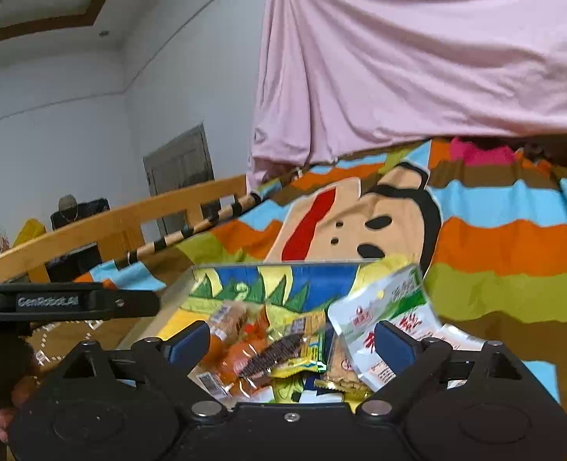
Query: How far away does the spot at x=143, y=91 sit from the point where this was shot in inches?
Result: The camera is 75.8in from the spot at x=143, y=91.
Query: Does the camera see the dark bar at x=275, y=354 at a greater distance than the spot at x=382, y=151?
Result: Nope
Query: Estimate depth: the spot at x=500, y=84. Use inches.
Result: I'd estimate 15.5in.
